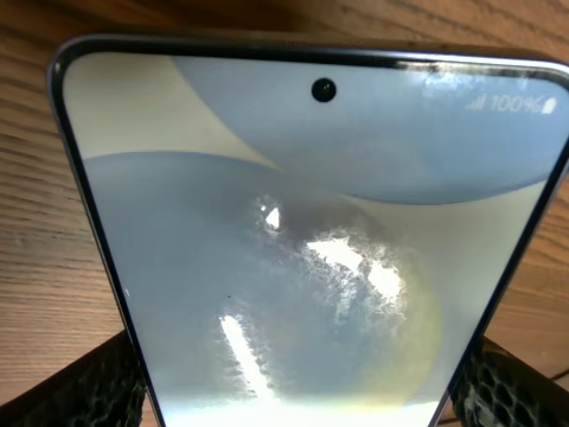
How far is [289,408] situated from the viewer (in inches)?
3.71

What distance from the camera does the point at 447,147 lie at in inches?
2.14

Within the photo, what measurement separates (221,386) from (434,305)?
0.051 m

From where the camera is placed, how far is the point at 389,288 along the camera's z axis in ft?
0.230

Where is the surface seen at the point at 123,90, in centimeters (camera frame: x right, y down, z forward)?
(-2.1, -1.6, 5.2)

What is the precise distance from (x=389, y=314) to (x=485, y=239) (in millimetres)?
23

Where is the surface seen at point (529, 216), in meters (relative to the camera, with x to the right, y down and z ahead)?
(0.041, 0.001, 0.061)

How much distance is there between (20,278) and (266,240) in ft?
0.368

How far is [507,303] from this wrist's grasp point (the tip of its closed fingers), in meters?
0.200

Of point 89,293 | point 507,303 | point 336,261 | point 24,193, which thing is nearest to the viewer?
point 336,261

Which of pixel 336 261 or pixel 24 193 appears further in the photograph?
pixel 24 193

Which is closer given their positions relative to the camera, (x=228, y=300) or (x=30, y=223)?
(x=228, y=300)

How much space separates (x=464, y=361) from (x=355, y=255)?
4.1 centimetres

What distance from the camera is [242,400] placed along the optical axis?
0.303 ft

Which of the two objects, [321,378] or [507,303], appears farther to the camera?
[507,303]

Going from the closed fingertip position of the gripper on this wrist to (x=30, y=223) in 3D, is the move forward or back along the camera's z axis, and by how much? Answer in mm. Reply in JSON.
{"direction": "forward", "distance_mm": 28}

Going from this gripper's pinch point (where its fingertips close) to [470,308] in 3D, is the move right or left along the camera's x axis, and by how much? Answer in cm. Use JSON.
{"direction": "right", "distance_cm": 3.1}

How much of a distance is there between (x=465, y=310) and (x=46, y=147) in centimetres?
11.3

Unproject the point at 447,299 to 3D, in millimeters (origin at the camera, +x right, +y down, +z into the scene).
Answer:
(31, 16, 71)

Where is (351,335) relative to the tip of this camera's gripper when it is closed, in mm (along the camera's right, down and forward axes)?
(9, -9, -17)

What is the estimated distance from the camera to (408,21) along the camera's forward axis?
10.9 centimetres

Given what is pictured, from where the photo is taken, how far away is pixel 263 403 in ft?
0.305

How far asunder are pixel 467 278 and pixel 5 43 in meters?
0.113

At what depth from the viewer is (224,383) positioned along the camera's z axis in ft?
0.290

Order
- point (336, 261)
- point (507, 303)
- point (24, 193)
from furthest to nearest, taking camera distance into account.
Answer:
1. point (507, 303)
2. point (24, 193)
3. point (336, 261)

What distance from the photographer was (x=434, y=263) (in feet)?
0.218

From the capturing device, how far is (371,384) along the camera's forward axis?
0.286 ft
